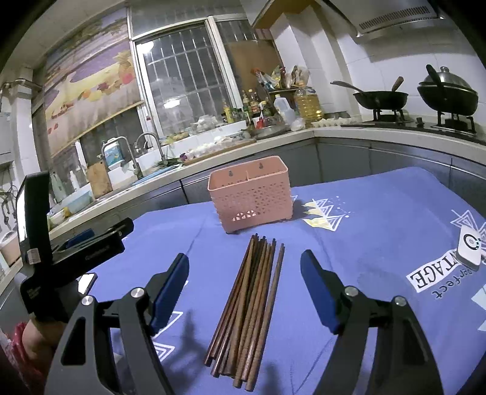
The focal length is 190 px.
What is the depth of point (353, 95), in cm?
99.4
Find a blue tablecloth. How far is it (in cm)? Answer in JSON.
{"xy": [364, 213], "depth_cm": 32.6}
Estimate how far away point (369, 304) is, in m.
0.062
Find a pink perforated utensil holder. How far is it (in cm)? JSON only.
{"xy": [251, 194], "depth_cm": 36.9}
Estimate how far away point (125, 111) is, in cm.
111.9
